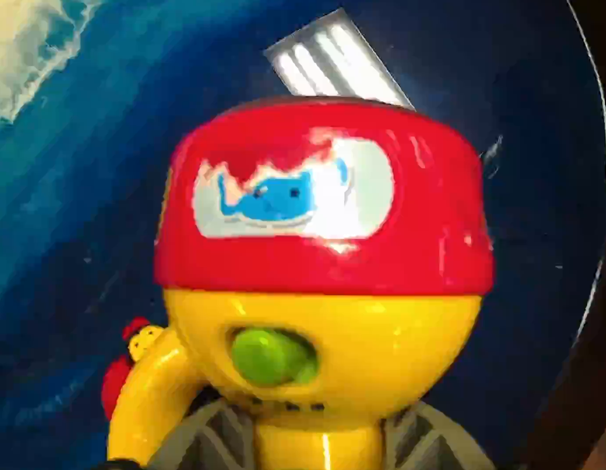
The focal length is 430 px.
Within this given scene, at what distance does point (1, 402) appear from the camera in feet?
0.527

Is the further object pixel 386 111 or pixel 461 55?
pixel 461 55

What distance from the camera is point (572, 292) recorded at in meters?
0.149

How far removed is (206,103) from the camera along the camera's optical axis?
0.171 metres

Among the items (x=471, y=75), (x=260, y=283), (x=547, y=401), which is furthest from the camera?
(x=471, y=75)

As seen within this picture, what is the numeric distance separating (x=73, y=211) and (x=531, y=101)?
0.186 m

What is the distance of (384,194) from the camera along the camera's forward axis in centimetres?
7.8

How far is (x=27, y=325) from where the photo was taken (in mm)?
164

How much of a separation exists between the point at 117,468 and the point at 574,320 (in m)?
0.156

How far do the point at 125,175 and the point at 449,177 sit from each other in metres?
0.132

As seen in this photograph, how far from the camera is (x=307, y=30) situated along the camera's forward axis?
0.172 m

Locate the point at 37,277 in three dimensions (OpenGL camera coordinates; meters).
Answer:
(-0.108, -0.016, -0.167)

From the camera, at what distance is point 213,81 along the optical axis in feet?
0.565

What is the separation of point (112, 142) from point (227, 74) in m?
0.053

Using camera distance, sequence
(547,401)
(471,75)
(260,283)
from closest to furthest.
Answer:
(260,283) → (547,401) → (471,75)

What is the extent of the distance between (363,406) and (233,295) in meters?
0.037

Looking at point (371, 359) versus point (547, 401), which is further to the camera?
point (547, 401)

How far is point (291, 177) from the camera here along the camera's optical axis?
0.079 metres

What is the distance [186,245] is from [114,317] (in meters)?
0.096

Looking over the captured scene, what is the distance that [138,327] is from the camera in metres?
0.157

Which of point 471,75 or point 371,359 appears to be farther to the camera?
point 471,75

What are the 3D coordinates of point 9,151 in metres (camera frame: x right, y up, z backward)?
(-0.125, 0.037, -0.175)

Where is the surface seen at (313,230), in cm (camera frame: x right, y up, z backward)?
(0.2, 0.1, -7.7)
